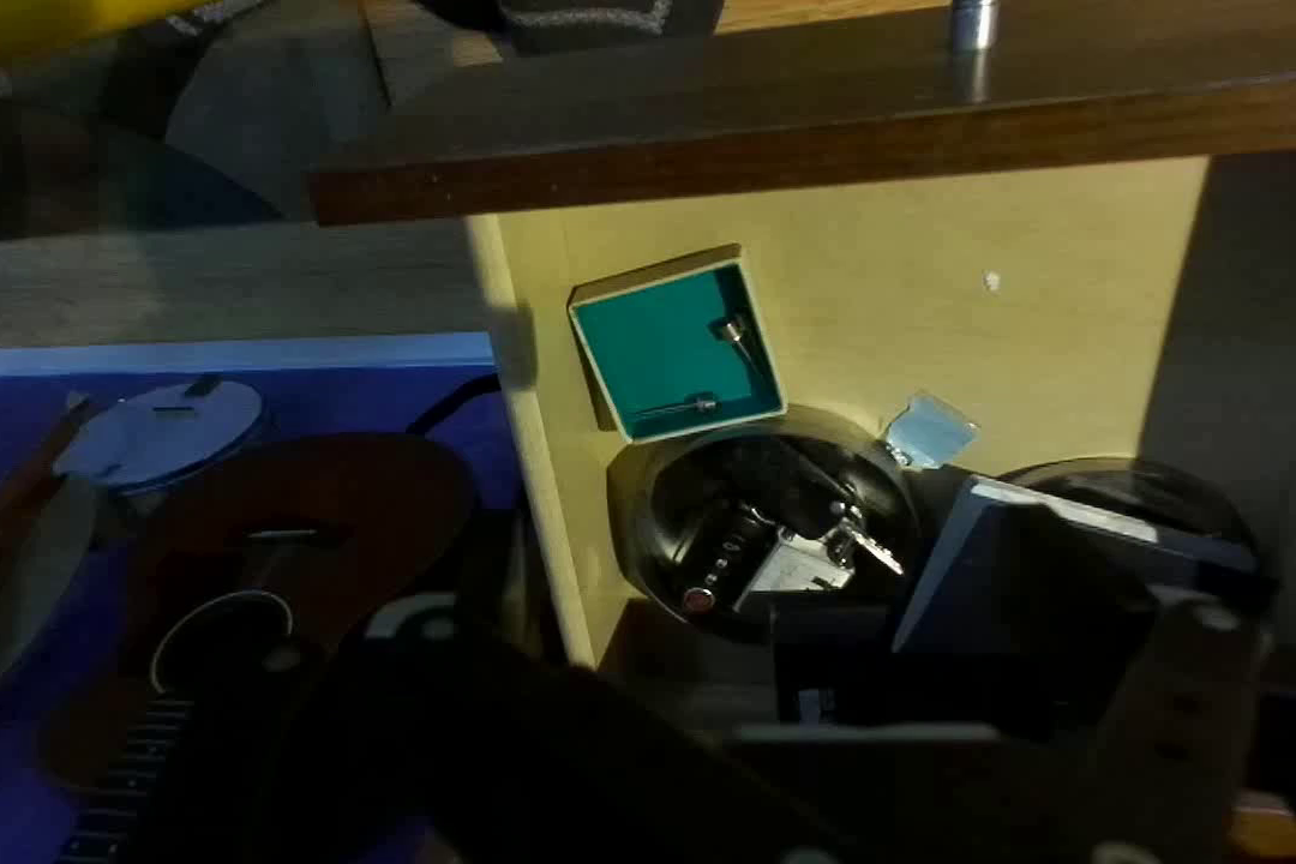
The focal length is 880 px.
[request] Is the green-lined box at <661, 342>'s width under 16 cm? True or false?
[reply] true
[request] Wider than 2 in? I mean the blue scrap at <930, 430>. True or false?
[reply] false
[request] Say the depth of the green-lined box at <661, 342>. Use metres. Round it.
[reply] about 0.37 m
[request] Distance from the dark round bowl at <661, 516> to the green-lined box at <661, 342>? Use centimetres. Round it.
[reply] about 9 cm
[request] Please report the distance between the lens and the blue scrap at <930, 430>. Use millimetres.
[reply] about 372 mm
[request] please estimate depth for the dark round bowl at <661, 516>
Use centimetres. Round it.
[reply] about 42 cm
